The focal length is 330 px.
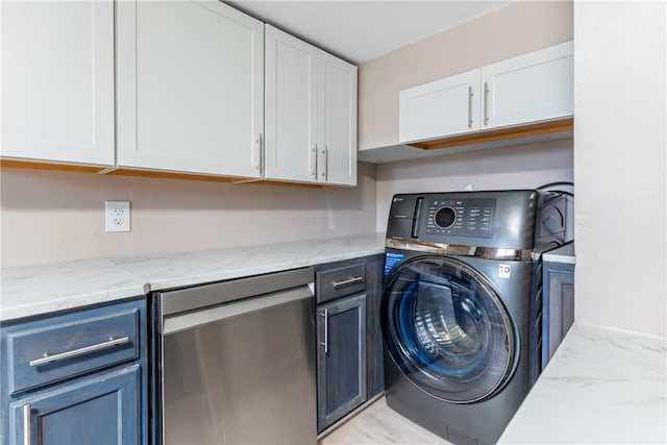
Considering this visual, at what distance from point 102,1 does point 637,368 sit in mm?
1839

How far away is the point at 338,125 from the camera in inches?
80.0

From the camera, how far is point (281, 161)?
173 centimetres

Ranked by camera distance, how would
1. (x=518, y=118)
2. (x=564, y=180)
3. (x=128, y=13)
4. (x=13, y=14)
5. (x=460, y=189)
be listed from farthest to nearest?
(x=460, y=189)
(x=564, y=180)
(x=518, y=118)
(x=128, y=13)
(x=13, y=14)

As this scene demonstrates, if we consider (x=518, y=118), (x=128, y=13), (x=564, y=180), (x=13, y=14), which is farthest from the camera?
(x=564, y=180)

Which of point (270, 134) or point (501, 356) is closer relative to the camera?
point (501, 356)

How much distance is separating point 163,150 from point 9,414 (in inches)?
36.9

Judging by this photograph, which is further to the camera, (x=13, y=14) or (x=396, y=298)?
(x=396, y=298)

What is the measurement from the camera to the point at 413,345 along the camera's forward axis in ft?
5.57

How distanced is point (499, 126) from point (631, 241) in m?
0.97

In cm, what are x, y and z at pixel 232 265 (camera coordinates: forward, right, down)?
(130, -40, 17)

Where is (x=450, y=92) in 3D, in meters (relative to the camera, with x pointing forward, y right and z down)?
(1.74, 0.63, -0.69)

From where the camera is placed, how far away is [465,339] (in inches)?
61.4

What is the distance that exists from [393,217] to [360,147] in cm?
63

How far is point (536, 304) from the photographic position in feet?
4.47

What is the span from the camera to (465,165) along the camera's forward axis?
2.21 metres

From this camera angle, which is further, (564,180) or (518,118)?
(564,180)

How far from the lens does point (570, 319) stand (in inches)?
50.1

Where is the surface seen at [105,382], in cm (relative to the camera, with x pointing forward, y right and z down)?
(93, -65, 46)

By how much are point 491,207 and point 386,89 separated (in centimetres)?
104

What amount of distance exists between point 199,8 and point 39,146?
85 centimetres

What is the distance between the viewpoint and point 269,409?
1300mm

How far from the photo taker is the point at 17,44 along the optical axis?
1.03 metres
